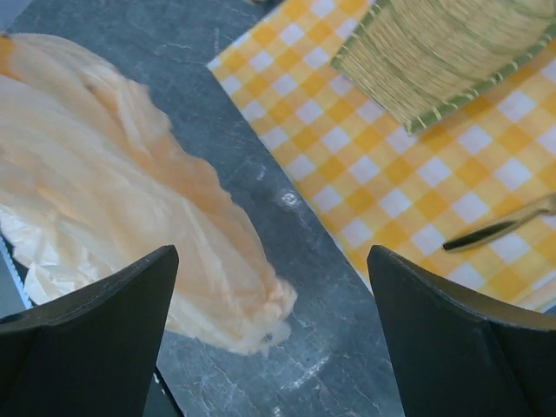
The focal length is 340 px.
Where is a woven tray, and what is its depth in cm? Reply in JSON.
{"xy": [444, 52], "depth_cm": 37.2}
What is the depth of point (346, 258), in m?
0.365
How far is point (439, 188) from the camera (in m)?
0.352
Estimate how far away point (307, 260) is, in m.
0.382
